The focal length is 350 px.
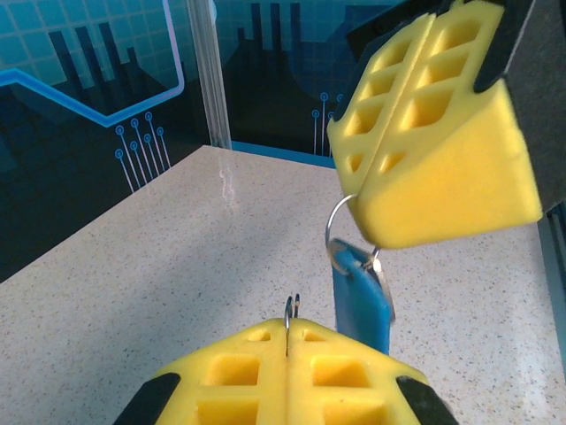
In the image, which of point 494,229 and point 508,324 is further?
point 508,324

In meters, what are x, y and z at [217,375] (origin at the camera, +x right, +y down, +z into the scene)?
(-0.014, 0.034, 0.070)

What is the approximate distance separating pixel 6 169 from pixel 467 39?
58.2 cm

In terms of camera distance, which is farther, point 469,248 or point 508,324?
point 469,248

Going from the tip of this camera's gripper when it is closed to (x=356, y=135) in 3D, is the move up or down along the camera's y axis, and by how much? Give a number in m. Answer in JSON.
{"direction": "up", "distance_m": 0.054}

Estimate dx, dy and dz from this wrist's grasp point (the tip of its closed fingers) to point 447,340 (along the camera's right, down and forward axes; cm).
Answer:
(18.5, 11.2, 29.5)

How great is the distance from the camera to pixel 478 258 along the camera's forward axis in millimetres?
489

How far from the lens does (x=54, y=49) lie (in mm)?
498

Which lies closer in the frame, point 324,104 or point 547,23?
point 547,23

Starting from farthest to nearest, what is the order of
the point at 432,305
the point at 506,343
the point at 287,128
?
the point at 287,128 → the point at 432,305 → the point at 506,343

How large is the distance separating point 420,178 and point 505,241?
0.54m

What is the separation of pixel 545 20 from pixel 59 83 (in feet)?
2.00

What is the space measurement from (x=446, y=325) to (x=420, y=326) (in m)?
0.03

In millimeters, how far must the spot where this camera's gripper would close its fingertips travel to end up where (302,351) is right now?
22

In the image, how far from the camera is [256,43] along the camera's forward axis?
71.5cm

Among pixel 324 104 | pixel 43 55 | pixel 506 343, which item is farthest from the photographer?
pixel 324 104

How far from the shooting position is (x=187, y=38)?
72.1 cm

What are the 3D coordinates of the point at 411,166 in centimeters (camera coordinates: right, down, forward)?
(2.7, -0.9, 7.2)

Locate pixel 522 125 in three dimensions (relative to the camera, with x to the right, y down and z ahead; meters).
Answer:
(0.049, -0.018, 0.069)

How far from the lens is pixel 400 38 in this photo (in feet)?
0.33

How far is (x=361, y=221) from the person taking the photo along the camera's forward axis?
7.9 cm

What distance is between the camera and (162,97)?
699 mm

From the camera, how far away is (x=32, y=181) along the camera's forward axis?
50.8 centimetres

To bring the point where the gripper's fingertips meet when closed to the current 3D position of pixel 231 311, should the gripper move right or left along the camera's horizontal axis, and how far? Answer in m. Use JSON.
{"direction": "left", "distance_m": 0.067}

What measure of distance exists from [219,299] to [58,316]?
20.9cm

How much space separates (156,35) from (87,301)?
0.50 meters

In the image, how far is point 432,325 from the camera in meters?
0.41
